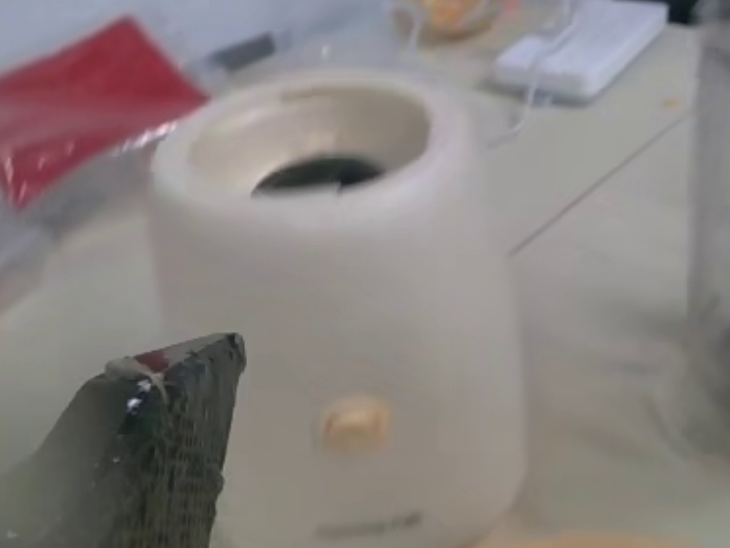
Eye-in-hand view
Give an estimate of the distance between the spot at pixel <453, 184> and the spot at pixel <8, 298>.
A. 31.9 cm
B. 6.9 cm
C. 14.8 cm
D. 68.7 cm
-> A
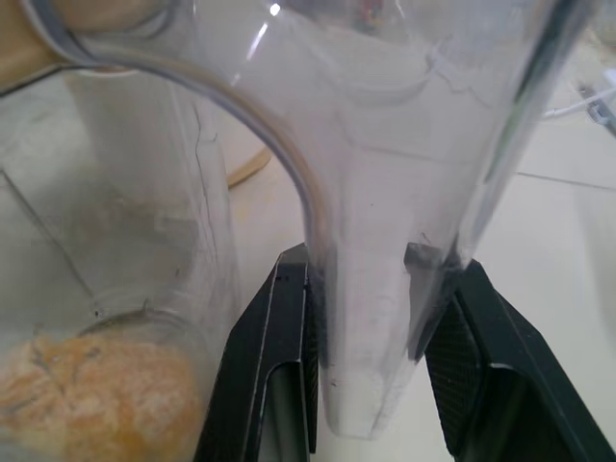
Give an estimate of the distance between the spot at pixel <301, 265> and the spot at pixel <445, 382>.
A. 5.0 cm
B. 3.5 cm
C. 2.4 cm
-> B
